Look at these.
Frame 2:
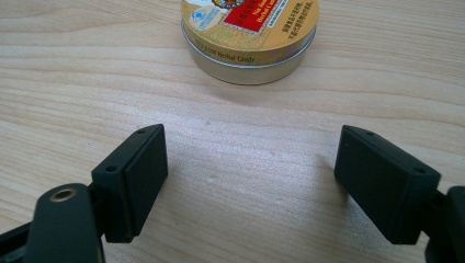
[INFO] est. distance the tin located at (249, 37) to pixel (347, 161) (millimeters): 67
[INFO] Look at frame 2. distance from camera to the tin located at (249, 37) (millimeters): 108
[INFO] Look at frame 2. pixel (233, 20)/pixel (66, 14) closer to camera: pixel (233, 20)
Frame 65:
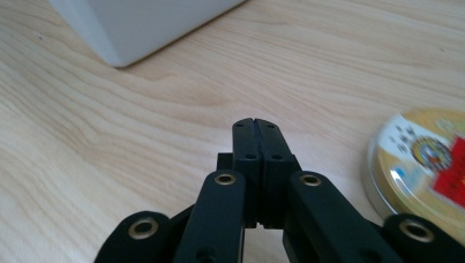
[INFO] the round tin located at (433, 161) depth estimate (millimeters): 116
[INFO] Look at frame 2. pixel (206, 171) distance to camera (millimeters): 104
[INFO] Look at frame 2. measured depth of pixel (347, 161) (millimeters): 83
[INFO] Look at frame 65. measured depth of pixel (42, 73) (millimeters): 196
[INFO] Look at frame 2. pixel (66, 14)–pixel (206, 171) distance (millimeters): 142
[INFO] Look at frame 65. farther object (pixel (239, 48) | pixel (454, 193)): pixel (239, 48)
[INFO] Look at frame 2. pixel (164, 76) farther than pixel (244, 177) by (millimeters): 26
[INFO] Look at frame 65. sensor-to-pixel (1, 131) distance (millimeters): 168
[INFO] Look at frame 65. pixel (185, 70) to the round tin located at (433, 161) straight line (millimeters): 161
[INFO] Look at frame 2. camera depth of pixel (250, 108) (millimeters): 119
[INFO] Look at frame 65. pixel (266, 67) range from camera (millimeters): 188
